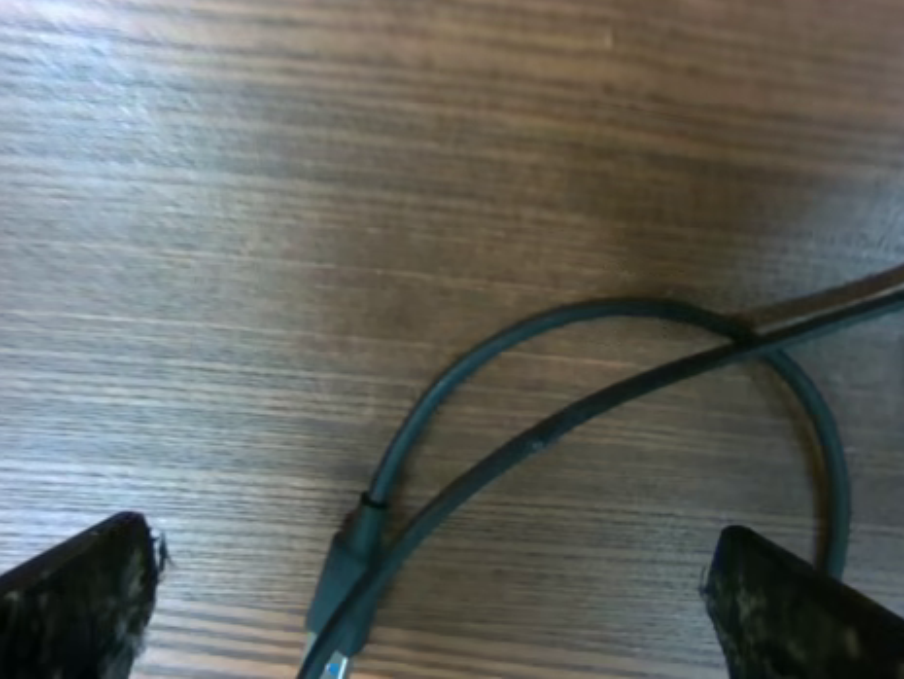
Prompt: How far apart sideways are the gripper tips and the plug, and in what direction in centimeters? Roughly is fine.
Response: 2 cm left.

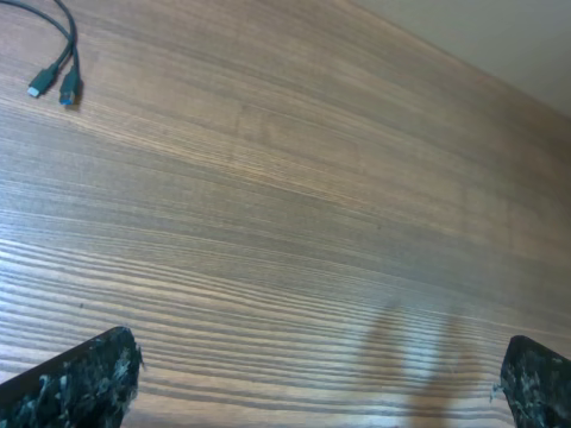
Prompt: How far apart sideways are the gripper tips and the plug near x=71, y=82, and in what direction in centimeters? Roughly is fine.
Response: 26 cm left.

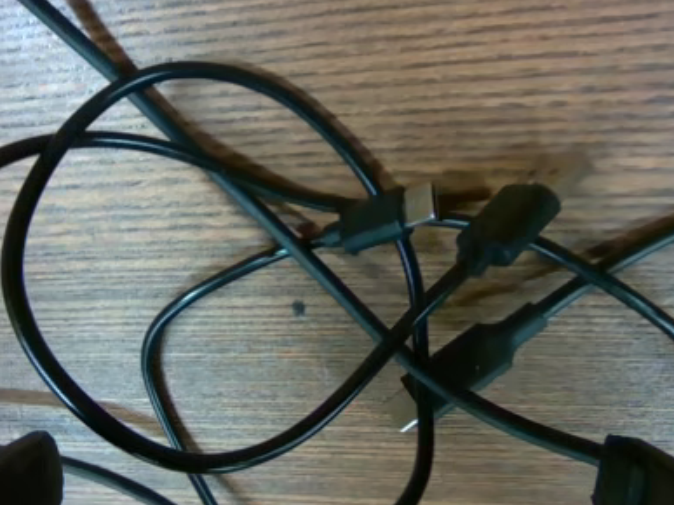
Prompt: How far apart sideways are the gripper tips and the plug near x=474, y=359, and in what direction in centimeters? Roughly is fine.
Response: 3 cm right.

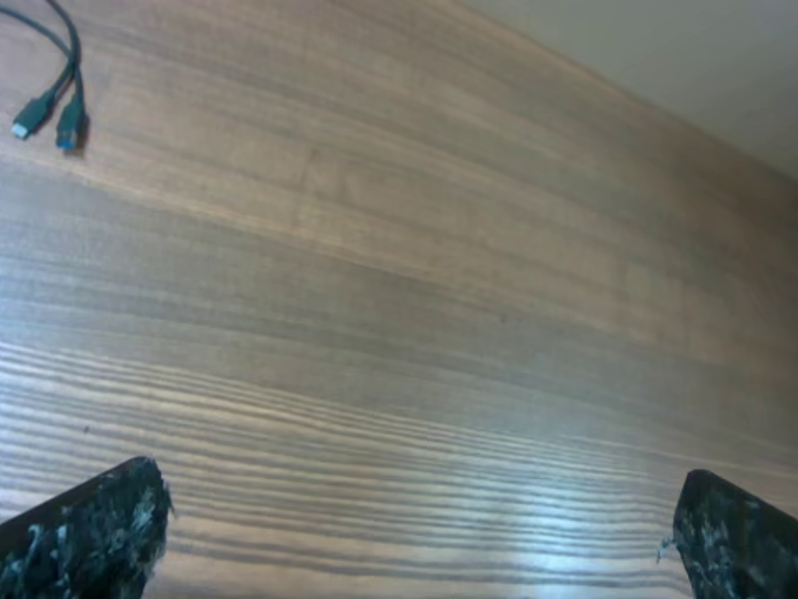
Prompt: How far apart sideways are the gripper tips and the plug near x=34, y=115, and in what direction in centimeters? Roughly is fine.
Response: 28 cm left.

